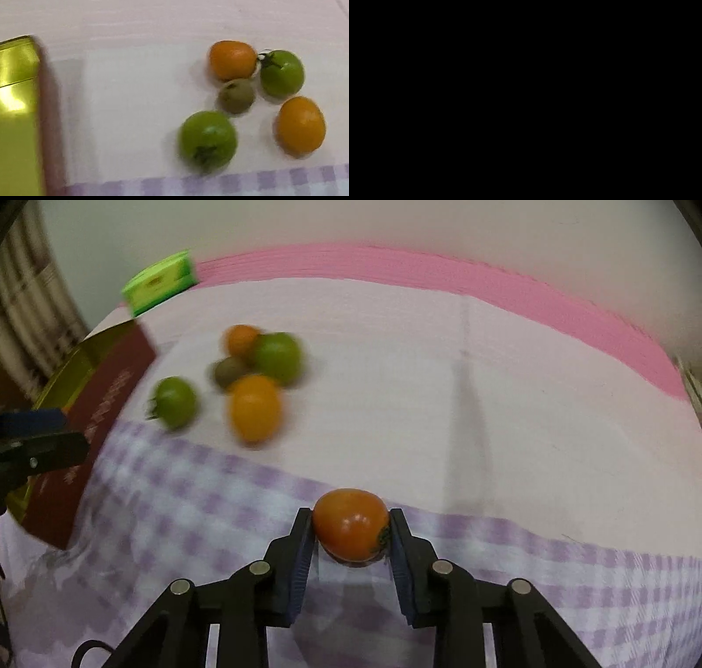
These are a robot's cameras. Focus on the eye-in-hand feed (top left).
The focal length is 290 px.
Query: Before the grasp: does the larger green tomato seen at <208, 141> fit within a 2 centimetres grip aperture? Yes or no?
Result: no
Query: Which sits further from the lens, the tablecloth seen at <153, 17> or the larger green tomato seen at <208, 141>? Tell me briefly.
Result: The more distant is the tablecloth.
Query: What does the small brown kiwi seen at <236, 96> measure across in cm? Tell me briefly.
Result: Something like 2.6 centimetres.
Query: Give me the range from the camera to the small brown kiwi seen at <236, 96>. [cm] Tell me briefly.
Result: The depth is 18.6 centimetres.
